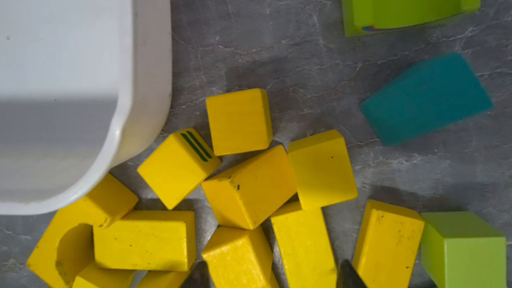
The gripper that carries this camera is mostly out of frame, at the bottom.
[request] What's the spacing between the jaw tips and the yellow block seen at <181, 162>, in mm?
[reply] approximately 78 millimeters
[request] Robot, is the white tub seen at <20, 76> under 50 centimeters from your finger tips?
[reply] yes
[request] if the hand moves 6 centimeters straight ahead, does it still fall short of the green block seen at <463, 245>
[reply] no
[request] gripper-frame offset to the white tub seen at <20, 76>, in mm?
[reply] left: 165 millimeters, up: 30 millimeters, forward: 112 millimeters
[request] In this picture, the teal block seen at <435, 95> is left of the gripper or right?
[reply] right
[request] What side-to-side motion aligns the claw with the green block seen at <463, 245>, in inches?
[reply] right: 3.8 inches
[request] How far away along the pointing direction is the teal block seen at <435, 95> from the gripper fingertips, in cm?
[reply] approximately 6.5 centimeters
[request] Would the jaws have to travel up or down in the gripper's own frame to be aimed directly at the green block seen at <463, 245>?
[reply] down
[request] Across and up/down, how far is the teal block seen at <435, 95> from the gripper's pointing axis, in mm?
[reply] right: 79 millimeters, up: 37 millimeters
